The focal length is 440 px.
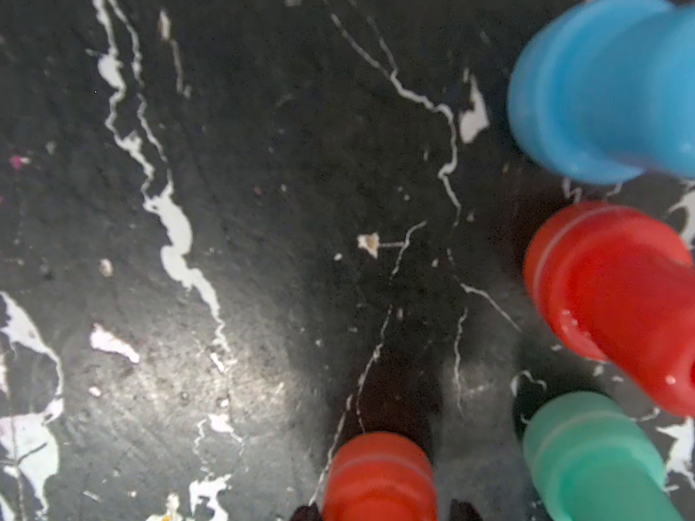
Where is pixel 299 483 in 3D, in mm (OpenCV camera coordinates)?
(-11, 52, 110)

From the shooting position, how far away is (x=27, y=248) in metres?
0.09

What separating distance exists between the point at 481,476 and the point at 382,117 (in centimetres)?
8.5

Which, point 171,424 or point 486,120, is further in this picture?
point 171,424

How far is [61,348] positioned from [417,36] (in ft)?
0.31

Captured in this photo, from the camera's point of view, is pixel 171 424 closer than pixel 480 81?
No

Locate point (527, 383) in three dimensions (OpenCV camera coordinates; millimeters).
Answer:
(42, 27, 98)

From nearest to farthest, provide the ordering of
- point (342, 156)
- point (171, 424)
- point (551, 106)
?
point (551, 106) → point (342, 156) → point (171, 424)

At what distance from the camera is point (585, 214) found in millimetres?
77

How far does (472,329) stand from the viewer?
0.10 meters

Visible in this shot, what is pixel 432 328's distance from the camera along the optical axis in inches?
3.74

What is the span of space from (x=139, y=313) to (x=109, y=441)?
0.110 feet

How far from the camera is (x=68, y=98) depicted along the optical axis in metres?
0.09

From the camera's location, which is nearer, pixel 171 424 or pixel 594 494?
pixel 594 494

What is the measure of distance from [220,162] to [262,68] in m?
0.02

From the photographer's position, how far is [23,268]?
96mm

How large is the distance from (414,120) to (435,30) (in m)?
0.01

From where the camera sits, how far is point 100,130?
3.41 inches

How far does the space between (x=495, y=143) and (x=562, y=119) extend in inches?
0.75

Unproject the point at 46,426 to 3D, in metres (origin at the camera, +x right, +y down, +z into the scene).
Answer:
(-0.069, 0.036, 0.108)

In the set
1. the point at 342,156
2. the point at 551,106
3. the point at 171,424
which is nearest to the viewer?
the point at 551,106

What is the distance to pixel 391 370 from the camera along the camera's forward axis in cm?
9.9

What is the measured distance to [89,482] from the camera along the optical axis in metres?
0.11
